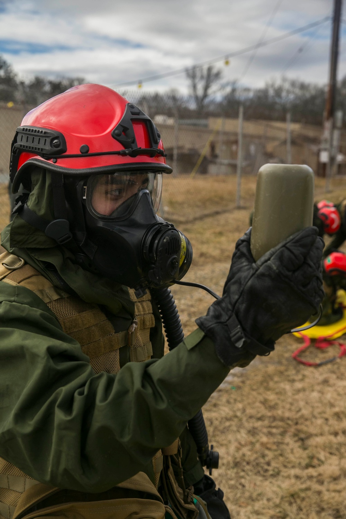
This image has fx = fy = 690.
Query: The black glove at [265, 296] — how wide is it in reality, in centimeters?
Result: The estimated width of the black glove at [265, 296] is 12 cm.
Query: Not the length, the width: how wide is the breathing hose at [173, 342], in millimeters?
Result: For the breathing hose at [173, 342], the width is 34 mm.
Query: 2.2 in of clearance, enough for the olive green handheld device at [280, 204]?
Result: No.
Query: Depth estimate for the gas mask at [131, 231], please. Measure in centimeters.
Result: Along the camera's viewing axis, the gas mask at [131, 231] is 113 cm out.
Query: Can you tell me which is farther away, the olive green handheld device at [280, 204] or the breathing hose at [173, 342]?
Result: Of the olive green handheld device at [280, 204] and the breathing hose at [173, 342], the camera is farther from the breathing hose.
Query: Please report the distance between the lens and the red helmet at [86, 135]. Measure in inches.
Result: In camera coordinates, the red helmet at [86, 135] has a depth of 45 in.
